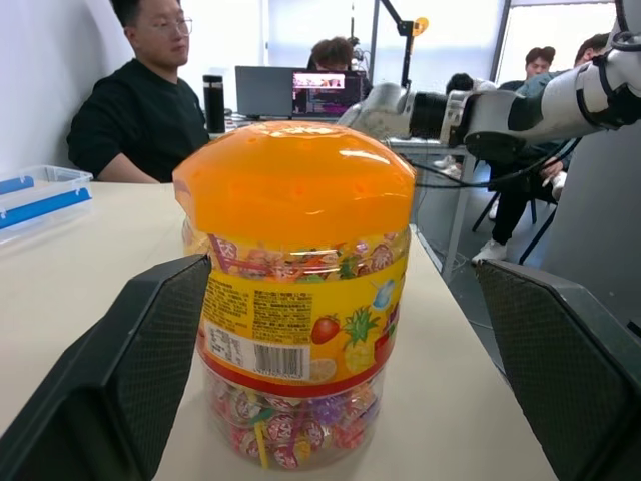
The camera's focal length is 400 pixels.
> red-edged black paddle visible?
Nope
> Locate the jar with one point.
(x=294, y=291)
